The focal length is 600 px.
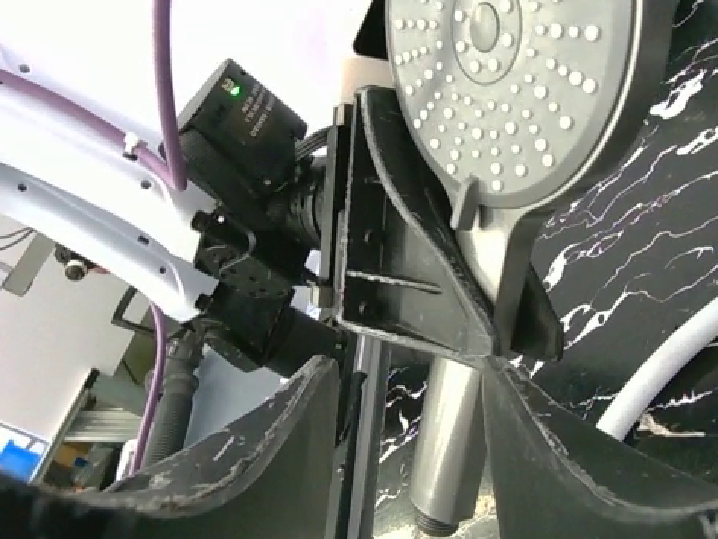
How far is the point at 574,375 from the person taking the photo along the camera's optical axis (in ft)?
1.077

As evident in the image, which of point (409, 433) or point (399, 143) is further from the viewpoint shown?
point (409, 433)

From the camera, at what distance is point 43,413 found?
7.380 ft

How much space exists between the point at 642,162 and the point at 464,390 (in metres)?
0.244

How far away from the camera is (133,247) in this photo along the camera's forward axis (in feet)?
1.619

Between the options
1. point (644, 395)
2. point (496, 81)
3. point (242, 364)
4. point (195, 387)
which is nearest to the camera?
point (496, 81)

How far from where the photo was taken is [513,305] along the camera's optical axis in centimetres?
20.5

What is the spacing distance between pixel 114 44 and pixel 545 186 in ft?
2.268

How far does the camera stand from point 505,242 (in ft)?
0.648

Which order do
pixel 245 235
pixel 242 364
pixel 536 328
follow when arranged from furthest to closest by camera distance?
pixel 242 364
pixel 245 235
pixel 536 328

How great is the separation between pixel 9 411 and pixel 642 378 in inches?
94.28

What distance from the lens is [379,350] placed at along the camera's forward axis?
554mm

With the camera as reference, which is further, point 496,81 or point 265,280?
point 265,280

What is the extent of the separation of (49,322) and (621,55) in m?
2.475

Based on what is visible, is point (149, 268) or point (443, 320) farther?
point (149, 268)

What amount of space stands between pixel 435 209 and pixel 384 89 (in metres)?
0.054

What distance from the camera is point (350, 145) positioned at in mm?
246

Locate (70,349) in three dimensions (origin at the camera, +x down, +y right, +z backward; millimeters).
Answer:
(302, -1081, -2326)

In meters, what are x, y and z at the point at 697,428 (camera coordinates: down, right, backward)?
(0.071, 0.151, -0.251)

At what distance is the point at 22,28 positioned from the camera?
2.388ft

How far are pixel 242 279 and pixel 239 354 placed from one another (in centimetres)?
15.3

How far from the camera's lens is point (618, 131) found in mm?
153

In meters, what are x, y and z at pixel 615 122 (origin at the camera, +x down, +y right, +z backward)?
(-0.038, 0.067, -0.150)
